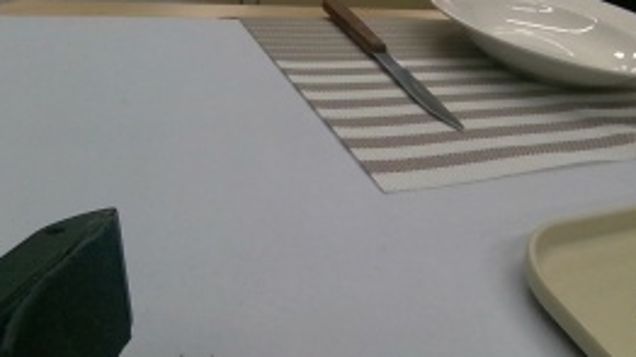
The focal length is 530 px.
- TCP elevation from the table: 3 inches.
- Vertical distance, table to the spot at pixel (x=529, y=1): 1 inch.
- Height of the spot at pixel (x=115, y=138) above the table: 0 inches.
